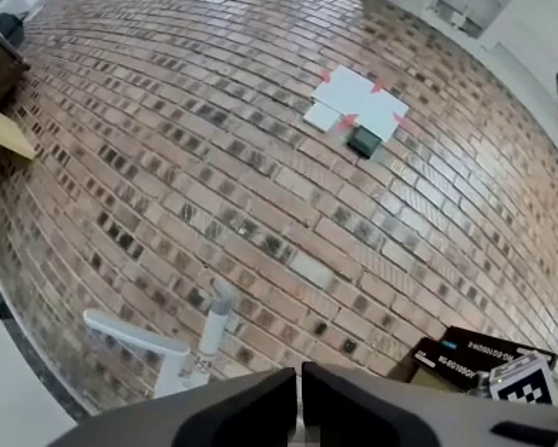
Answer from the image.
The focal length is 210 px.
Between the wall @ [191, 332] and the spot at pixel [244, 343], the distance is 15.4 cm.
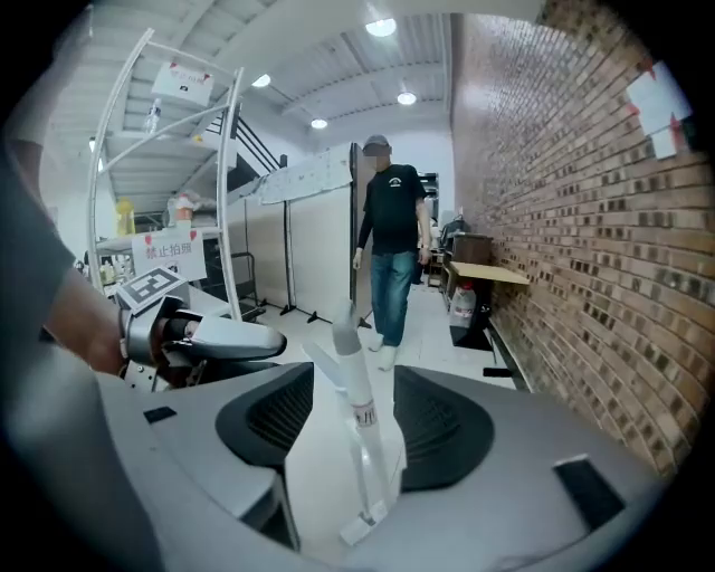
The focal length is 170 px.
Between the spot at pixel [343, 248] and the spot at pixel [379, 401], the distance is 126.5 cm.
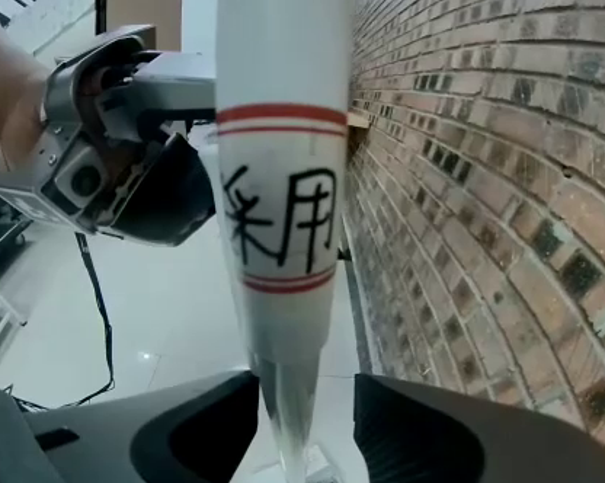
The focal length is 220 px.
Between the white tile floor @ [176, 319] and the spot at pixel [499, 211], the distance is 110.9 cm.
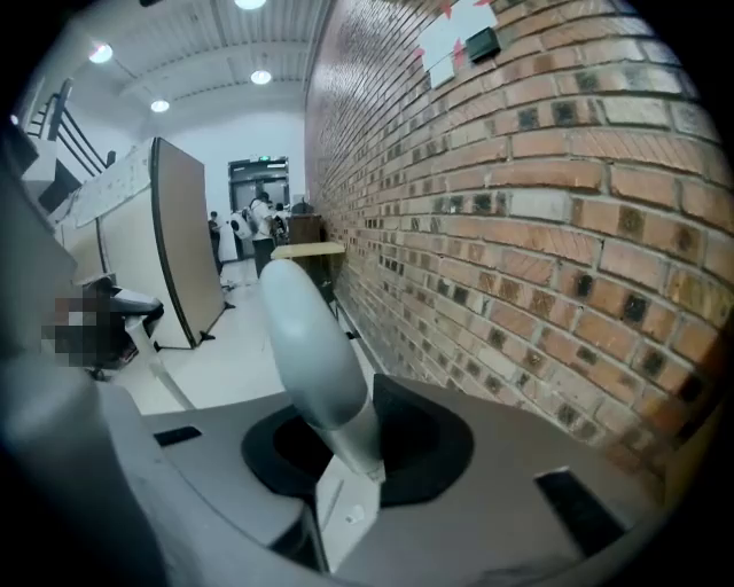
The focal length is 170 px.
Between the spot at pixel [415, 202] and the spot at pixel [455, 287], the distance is 32.1 cm.
